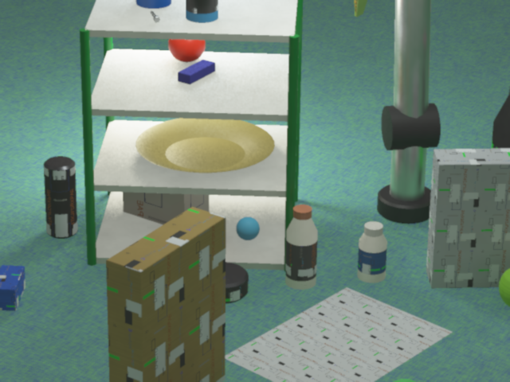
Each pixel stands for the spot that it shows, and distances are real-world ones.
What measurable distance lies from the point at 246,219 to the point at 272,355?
1.190ft

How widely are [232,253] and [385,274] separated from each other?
25.7cm

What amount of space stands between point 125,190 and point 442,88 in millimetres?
996

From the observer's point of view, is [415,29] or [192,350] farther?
[415,29]

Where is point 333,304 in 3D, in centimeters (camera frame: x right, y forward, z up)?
(12.4, 276.6, -18.0)

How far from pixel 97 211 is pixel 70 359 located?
50.1 cm

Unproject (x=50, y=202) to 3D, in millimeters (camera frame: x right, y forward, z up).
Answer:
(-344, 2931, -19)

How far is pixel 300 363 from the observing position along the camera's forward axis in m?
2.603

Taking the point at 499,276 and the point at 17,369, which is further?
the point at 499,276

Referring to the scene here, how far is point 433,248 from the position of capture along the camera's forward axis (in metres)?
2.793

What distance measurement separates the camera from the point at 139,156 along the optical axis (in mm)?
2921

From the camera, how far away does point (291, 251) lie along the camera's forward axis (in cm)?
278.7

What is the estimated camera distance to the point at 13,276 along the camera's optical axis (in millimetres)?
2756

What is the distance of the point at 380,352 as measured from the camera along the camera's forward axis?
2633mm

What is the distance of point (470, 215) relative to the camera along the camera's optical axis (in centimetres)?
276.4

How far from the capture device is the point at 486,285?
2.820 meters

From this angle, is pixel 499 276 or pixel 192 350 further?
pixel 499 276
